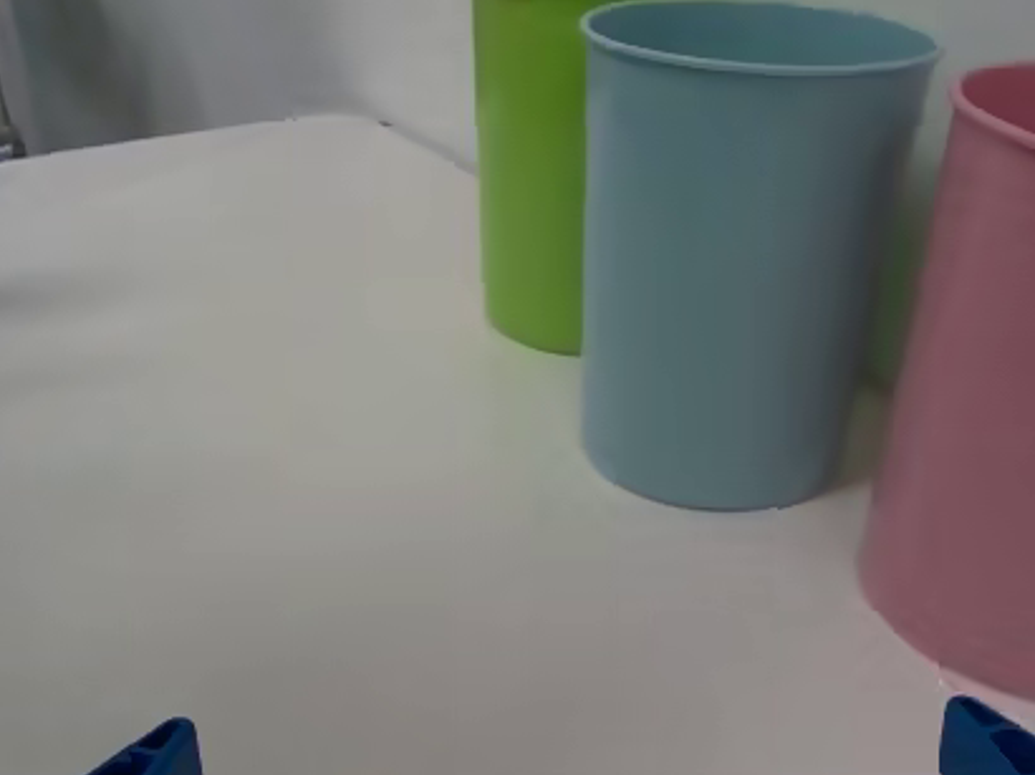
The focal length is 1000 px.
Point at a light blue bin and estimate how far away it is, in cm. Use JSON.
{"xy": [738, 200], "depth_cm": 41.8}
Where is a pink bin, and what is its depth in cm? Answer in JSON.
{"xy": [1028, 491], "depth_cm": 36.1}
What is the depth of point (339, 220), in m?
0.84
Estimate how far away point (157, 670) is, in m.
0.41
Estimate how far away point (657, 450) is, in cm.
50.2
